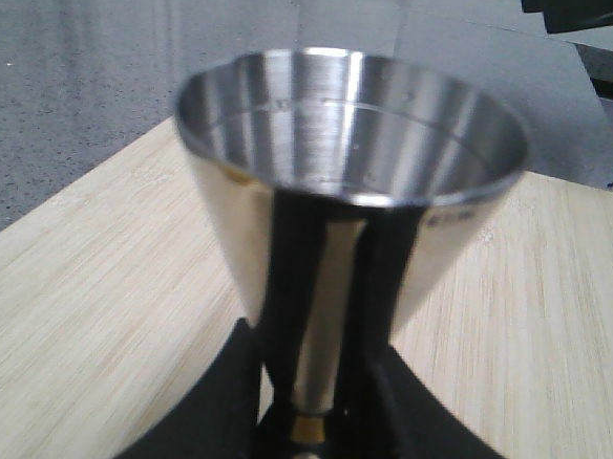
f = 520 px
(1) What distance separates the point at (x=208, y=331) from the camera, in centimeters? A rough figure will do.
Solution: 19 cm.
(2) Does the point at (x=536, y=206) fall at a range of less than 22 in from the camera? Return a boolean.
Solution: True
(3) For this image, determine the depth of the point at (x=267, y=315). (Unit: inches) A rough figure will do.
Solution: 3 in.
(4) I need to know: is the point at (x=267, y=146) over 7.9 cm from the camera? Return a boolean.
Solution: True
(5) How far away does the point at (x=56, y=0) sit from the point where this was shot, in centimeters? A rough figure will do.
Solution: 54 cm.
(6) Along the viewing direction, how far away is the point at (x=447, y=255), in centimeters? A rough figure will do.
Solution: 7 cm.
